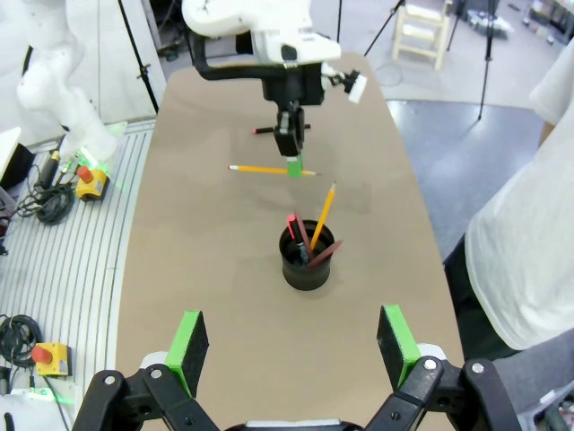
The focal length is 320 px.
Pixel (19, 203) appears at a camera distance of 811 mm.
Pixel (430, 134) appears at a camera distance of 1989 mm.
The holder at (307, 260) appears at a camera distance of 516 mm.
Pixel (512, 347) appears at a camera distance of 580 mm.
